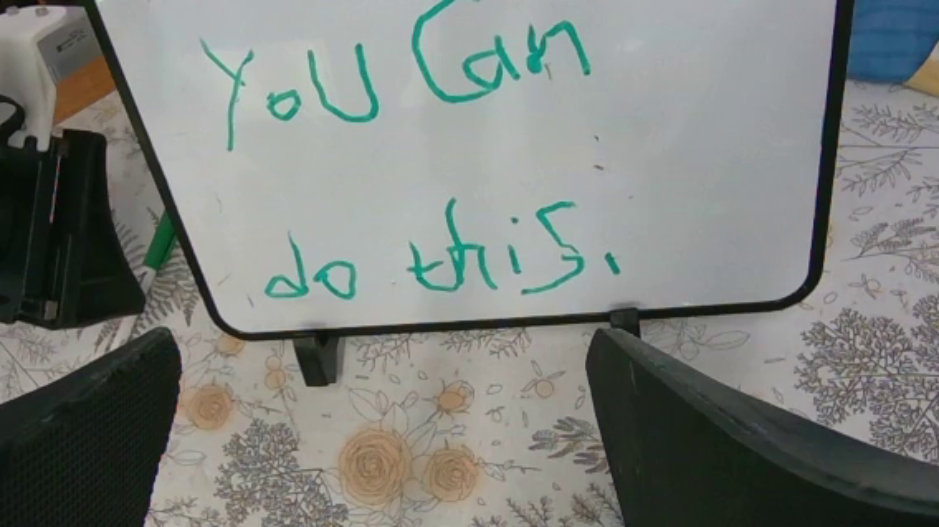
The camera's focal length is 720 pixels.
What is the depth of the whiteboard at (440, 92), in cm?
29.8
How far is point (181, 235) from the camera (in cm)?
36.3
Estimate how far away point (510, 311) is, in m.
0.352
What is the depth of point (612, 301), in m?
0.338
